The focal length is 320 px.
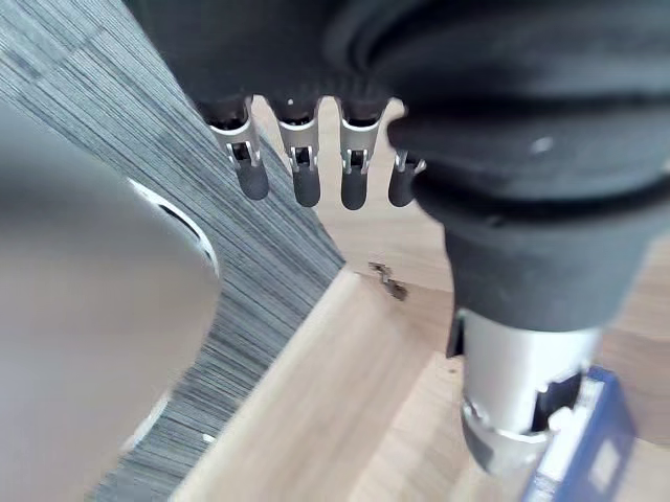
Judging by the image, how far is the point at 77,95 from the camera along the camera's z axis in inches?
18.33

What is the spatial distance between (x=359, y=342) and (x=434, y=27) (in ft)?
2.312

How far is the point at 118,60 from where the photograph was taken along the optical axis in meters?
0.488

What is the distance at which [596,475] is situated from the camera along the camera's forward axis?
404mm

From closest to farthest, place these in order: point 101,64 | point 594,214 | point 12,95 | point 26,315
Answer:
point 594,214 < point 26,315 < point 12,95 < point 101,64

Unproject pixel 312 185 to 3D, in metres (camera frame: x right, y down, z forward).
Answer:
(-0.018, -0.041, 0.175)

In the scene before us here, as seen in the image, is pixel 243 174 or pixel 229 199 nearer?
pixel 243 174

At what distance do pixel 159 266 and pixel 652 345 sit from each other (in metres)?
0.414

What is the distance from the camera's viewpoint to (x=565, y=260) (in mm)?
40

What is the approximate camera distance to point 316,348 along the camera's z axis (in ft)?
2.152

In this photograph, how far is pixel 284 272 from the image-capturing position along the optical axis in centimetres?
66.5

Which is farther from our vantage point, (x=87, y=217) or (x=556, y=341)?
(x=87, y=217)

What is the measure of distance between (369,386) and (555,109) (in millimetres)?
760

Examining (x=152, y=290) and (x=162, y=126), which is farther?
(x=162, y=126)

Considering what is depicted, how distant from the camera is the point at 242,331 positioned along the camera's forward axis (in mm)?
628

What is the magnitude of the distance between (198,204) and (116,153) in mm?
136

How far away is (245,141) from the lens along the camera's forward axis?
113mm

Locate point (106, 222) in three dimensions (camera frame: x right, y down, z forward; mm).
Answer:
(-97, -15, 130)

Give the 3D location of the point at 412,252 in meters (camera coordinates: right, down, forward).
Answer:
(0.103, -0.011, 0.476)

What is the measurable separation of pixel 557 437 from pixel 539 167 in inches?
18.85

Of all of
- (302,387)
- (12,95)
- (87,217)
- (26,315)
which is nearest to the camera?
(26,315)

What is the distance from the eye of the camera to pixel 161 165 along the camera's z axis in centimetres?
53.1

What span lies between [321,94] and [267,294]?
61.6 centimetres
